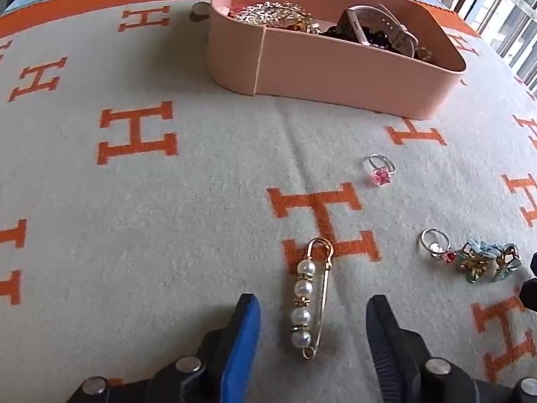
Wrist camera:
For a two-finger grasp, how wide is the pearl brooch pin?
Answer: 1.4 cm.
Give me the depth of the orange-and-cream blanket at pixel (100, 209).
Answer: 13.0 cm.
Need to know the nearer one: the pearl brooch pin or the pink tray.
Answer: The pearl brooch pin.
